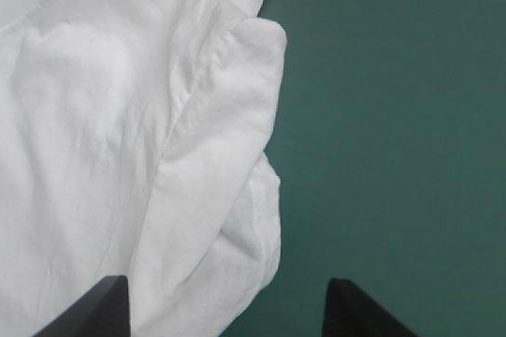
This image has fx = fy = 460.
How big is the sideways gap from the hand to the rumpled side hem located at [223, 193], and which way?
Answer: Left by 0.1 cm.
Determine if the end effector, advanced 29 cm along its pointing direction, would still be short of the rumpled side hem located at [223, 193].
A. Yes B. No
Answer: B
